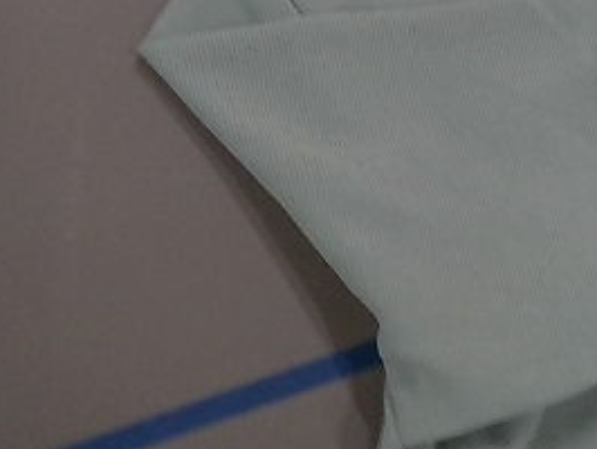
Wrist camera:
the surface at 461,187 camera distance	404 mm
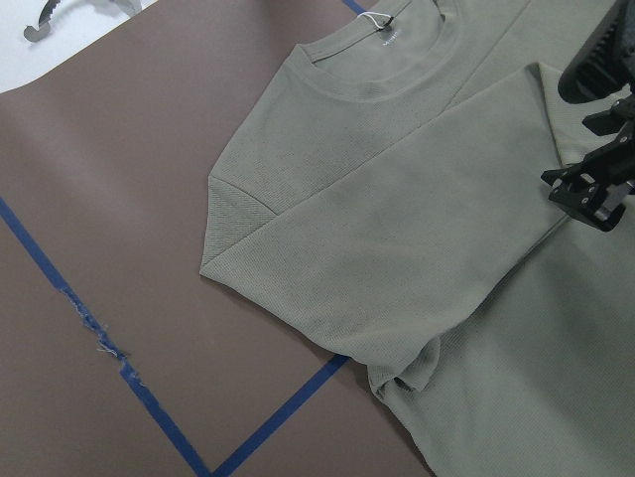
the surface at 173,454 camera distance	350 mm
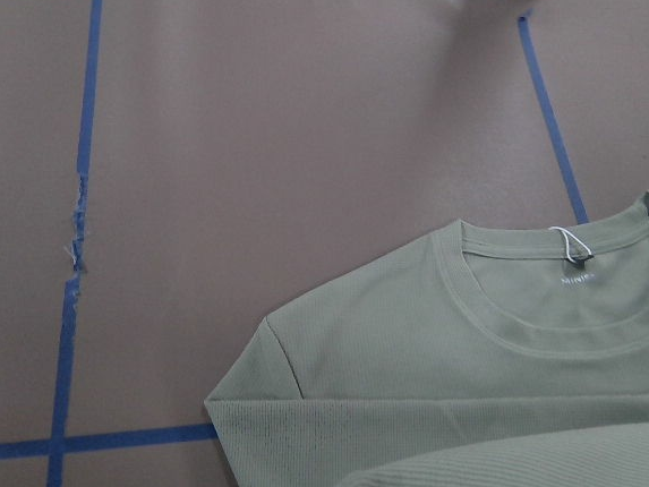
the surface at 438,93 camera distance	467 mm
